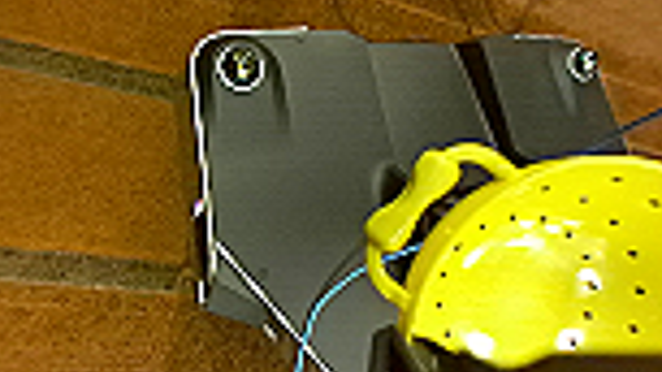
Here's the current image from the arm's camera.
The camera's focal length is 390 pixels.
I want to know how far the point at <517, 75> is from the point at <248, 23>. Use metres. Tell me briefly. -> Straight line: 0.496 m.
How far away does the point at <23, 75> sit from the point where this was shot, in metres? Tell me briefly. -> Roughly 0.631 m from the viewpoint.
How far does the point at <231, 218> lie from the point of view of this shot, in metres? Tell me briefly. -> I'd estimate 0.404 m.
The point at <447, 114> is how far from the camera, in metres? Tell me briefly. -> The camera is 0.566 m from the point at <447, 114>.
